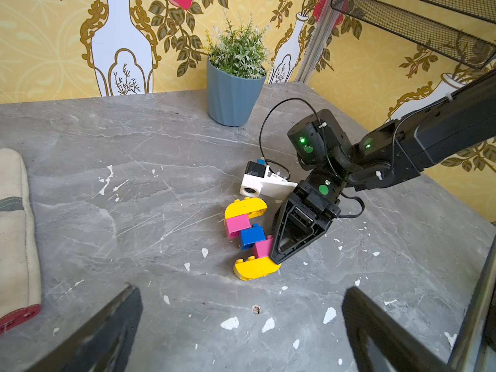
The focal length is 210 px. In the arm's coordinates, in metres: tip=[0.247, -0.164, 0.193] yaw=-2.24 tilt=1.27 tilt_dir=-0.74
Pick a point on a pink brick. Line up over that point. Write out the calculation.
Pink brick: at (262, 247)
Where the gripper would land: (200, 359)
Offset right in the image ≈ 0.065 m
Offset up in the image ≈ 0.103 m
Image right, in the arm's axes = (cos(yaw), sin(yaw)) = (cos(-2.24), sin(-2.24)) = (-0.620, -0.784)
Image up, in the arm's axes = (-sin(yaw), cos(yaw)) = (0.784, -0.620)
Move = offset right × image right + offset up × image up = 0.065 × (-0.620, -0.784) + 0.103 × (0.784, -0.620) = (0.040, -0.115) m
New position = tip + move = (0.247, -0.164) + (0.040, -0.115) = (0.287, -0.279) m
Length of the move = √(0.040² + (-0.115)²) = 0.122 m
Lined up to begin with (within 0.02 m)? 0.122 ≥ 0.02, so no
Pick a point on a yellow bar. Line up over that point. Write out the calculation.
Yellow bar: at (256, 268)
Where the gripper would land: (200, 359)
Offset right in the image ≈ 0.057 m
Offset up in the image ≈ 0.081 m
Image right, in the arm's axes = (cos(yaw), sin(yaw)) = (cos(-2.24), sin(-2.24)) = (-0.620, -0.784)
Image up, in the arm's axes = (-sin(yaw), cos(yaw)) = (0.784, -0.620)
Move = offset right × image right + offset up × image up = 0.057 × (-0.620, -0.784) + 0.081 × (0.784, -0.620) = (0.028, -0.095) m
New position = tip + move = (0.247, -0.164) + (0.028, -0.095) = (0.275, -0.259) m
Length of the move = √(0.028² + (-0.095)²) = 0.099 m
Lined up to begin with (within 0.02 m)? 0.099 ≥ 0.02, so no
